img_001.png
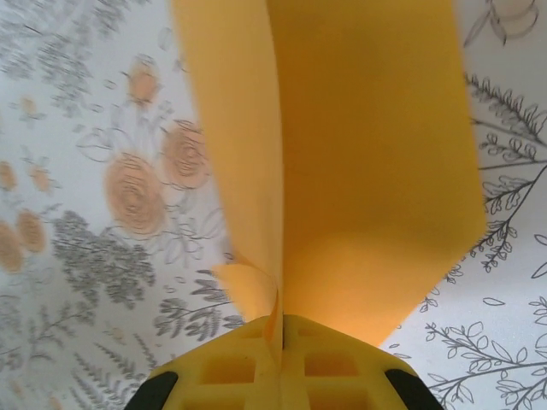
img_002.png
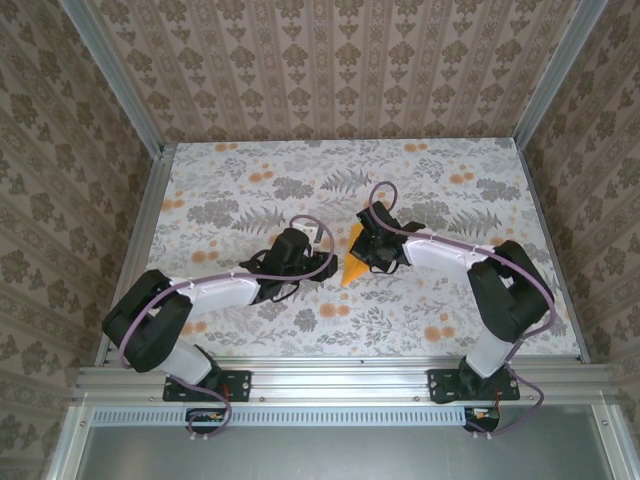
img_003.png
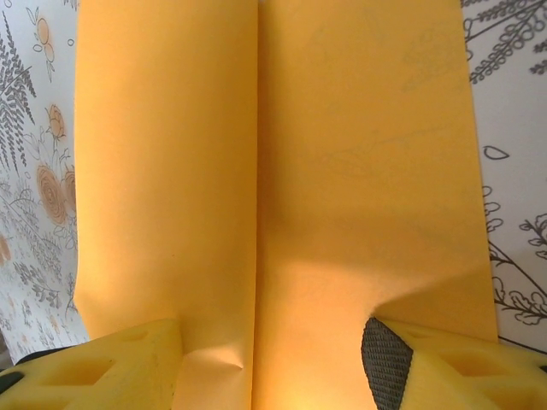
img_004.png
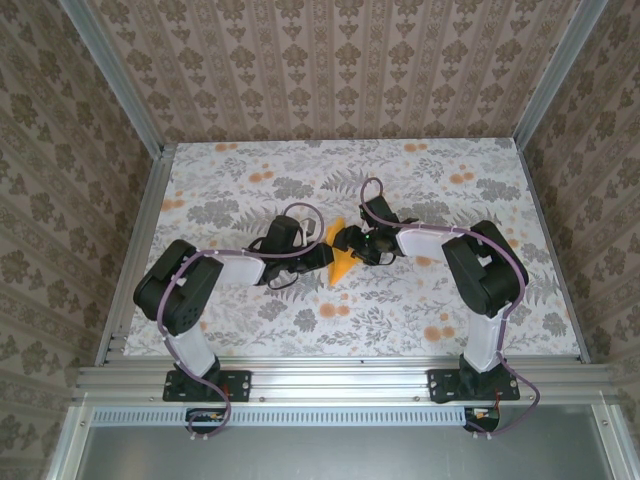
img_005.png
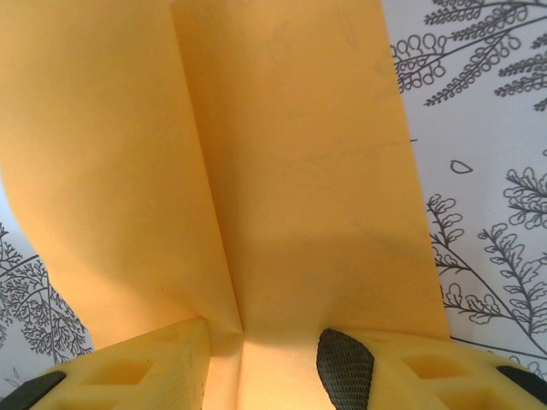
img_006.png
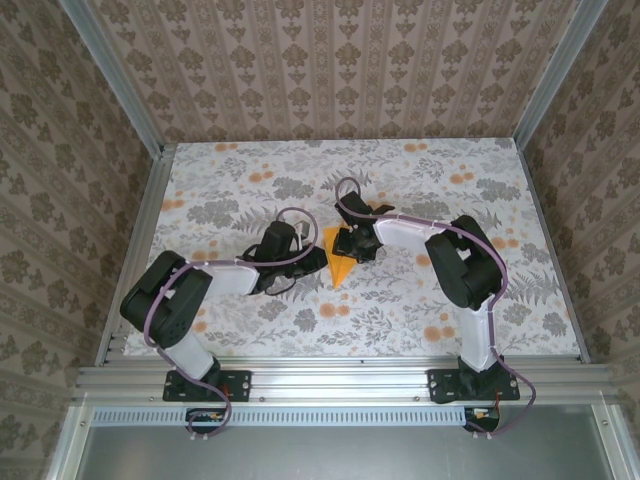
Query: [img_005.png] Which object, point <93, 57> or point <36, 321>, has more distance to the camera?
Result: point <36, 321>
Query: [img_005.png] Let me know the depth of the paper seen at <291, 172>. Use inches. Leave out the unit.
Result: 3.1
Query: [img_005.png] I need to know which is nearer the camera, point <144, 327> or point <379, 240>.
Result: point <379, 240>
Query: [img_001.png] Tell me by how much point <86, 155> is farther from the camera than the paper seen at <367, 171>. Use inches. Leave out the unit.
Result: 2.7
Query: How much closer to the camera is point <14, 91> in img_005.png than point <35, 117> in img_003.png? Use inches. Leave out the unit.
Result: 4.3
